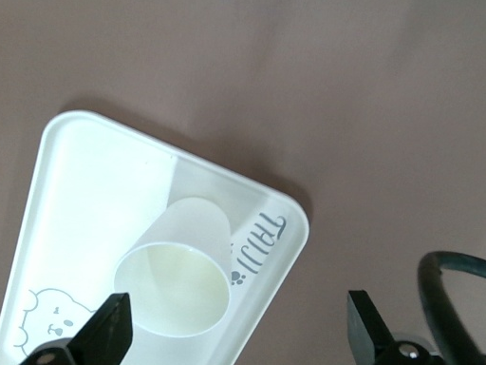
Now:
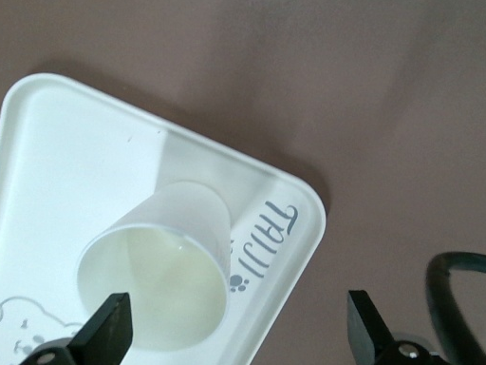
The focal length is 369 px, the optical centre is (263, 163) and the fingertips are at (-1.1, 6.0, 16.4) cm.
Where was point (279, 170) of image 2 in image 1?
[270, 189]
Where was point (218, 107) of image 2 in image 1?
[220, 137]
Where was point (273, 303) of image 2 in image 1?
[266, 294]
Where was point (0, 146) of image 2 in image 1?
[39, 173]
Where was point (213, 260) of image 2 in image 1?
[216, 265]
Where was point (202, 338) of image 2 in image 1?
[209, 326]
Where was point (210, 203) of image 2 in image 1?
[214, 217]
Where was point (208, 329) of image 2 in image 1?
[214, 318]
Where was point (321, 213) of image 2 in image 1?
[305, 223]
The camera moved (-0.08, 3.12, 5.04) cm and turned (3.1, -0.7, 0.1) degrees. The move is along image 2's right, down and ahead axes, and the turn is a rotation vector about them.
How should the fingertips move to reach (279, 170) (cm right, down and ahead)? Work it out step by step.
In image 1: (270, 189)
Lens distortion: small
With the camera's turn undone = (270, 189) rotated by (-3.1, 0.7, -0.1) degrees = (275, 209)
Shift in y = 209 - 170 = 39 px
Pixels from centre = 209 - 163 = 46 px
Depth = (focal length * move down - pixels from centre * move ahead) / shift = (369 * 3.12 - 46 * 5.04) / 39 = (1151.28 - 231.84) / 39 = 919.44 / 39 = 23.6 cm
Right of the camera = (x - centre x) * depth / focal length = (279 - 263) * 23.6 / 369 = 1.0 cm
Down from the camera = (y - centre y) * depth / focal length = (170 - 163) * 23.6 / 369 = 0.4 cm
From the fingertips = (right, down, depth) - fingertips = (1.0, 0.4, 23.6) - (-1.1, 6.0, 16.4) = (2.1, -5.6, 7.2) cm
Between the fingers? no
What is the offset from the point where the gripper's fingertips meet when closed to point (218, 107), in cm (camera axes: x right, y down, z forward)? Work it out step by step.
In image 1: (220, 137)
Lens distortion: small
With the camera's turn undone = (220, 137) rotated by (-3.1, 0.7, -0.1) degrees = (225, 157)
Shift in y = 157 - 107 = 50 px
Pixels from centre = 157 - 163 = -6 px
Depth = (focal length * move down - pixels from centre * move ahead) / shift = (369 * 3.12 - (-6) * 5.04) / 50 = (1151.28 - (-30.24)) / 50 = 1181.52 / 50 = 23.6 cm
Right of the camera = (x - centre x) * depth / focal length = (218 - 263) * 23.6 / 369 = -2.9 cm
Down from the camera = (y - centre y) * depth / focal length = (107 - 163) * 23.6 / 369 = -3.6 cm
From the fingertips = (right, down, depth) - fingertips = (-2.9, -3.6, 23.6) - (-1.1, 6.0, 16.4) = (-1.8, -9.6, 7.2) cm
Between the fingers? no
